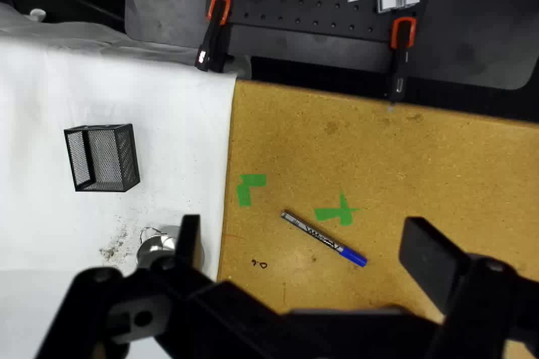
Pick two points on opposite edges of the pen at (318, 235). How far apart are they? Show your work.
True size ≈ 16.4 cm
Endpoints: (281, 214), (366, 264)
Size in pixels = √((366 − 281)² + (264 − 214)²) = 99 px
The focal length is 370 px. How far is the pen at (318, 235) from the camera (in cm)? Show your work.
Depth = focal length × true size / size in pixels = 370 × 16.4 / 99 = 61.3 cm
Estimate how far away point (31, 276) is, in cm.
82.7
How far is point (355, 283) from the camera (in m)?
0.658
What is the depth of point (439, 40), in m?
0.520
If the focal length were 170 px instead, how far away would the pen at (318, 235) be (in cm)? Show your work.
Depth = focal length × true size / size in pixels = 170 × 16.4 / 99 = 28.2 cm
